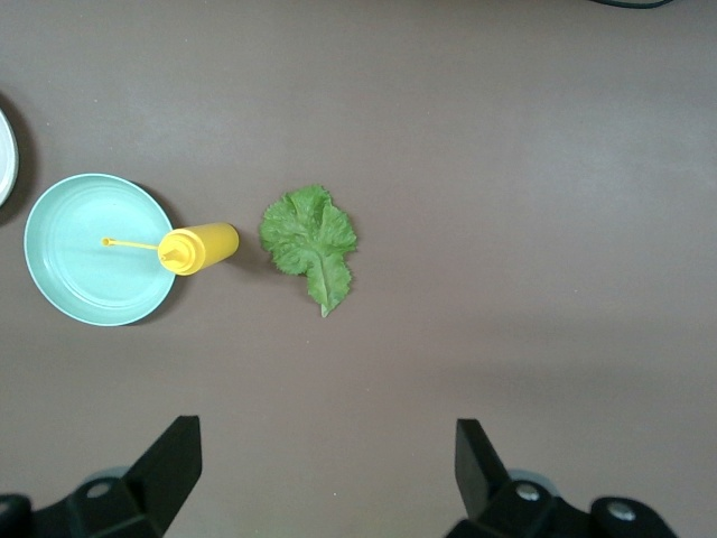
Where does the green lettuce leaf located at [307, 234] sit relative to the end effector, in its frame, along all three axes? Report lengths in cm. 5.5 cm left, 6.0 cm up and 40.8 cm forward
